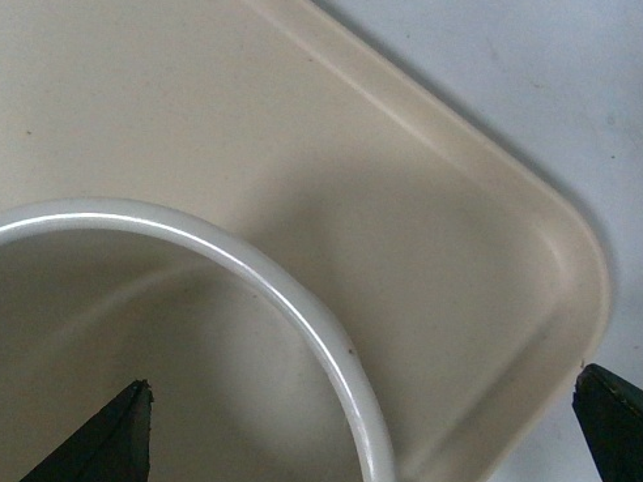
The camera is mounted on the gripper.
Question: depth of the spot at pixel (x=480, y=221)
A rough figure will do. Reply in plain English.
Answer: The camera sees the spot at pixel (x=480, y=221) at a depth of 7 inches.

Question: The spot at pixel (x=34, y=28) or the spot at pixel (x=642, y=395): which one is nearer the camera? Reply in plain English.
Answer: Of the two, the spot at pixel (x=34, y=28) and the spot at pixel (x=642, y=395), the one nearest the camera is the spot at pixel (x=642, y=395).

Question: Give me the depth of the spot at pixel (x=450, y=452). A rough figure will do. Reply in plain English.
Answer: Along the camera's viewing axis, the spot at pixel (x=450, y=452) is 6 inches out.

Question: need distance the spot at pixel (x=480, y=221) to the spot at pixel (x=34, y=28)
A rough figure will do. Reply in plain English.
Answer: Between the spot at pixel (x=480, y=221) and the spot at pixel (x=34, y=28), the distance is 7 inches.

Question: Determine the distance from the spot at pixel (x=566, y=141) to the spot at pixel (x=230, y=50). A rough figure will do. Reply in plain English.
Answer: The spot at pixel (x=566, y=141) and the spot at pixel (x=230, y=50) are 4 inches apart.

